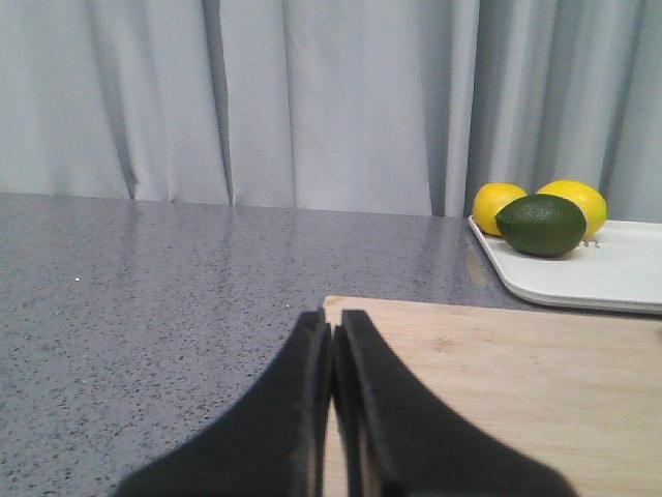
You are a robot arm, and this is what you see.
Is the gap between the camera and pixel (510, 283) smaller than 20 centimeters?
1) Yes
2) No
2) No
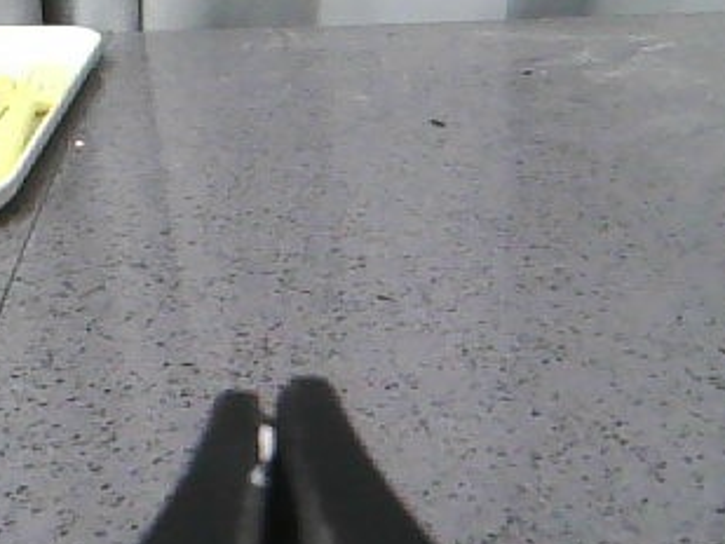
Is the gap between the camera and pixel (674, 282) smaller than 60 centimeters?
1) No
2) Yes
2) Yes
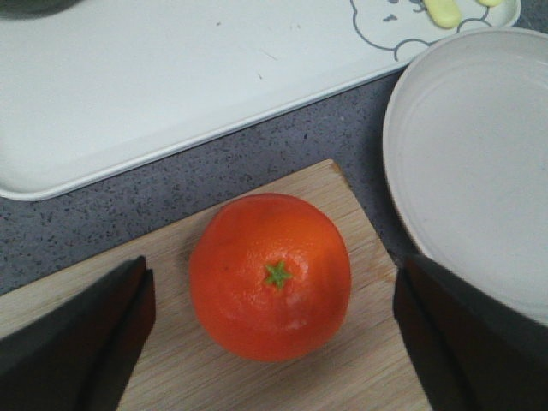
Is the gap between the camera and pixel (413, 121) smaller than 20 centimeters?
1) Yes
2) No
2) No
